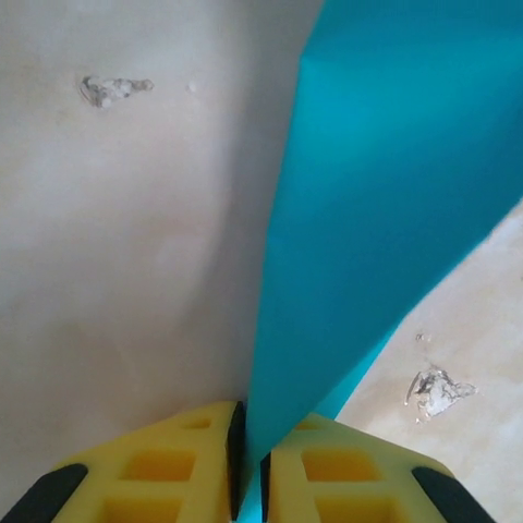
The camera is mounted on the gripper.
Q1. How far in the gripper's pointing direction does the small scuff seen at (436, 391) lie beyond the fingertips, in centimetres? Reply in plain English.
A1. For the fingertips to be even with the small scuff seen at (436, 391), the arm must advance 1.0 centimetres.

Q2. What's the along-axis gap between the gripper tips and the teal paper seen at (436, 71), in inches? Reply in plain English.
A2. Moving straight along its axis, the tool tip reaches the level of the teal paper seen at (436, 71) after 0.4 inches.

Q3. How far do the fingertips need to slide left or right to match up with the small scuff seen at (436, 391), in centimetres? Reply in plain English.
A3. The lateral shift required before the jaws line up with the small scuff seen at (436, 391) is 4.5 centimetres to the right.

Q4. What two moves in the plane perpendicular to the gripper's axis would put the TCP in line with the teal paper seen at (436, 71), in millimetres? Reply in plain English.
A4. In the end effector's frame, pointing the fingers straight at the teal paper seen at (436, 71) calls for a shift of 31 millimetres to the right and 70 millimetres up.

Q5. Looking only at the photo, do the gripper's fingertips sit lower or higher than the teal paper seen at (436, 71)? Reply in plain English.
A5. In the photo, the gripper's fingertips appear lower than the teal paper seen at (436, 71).

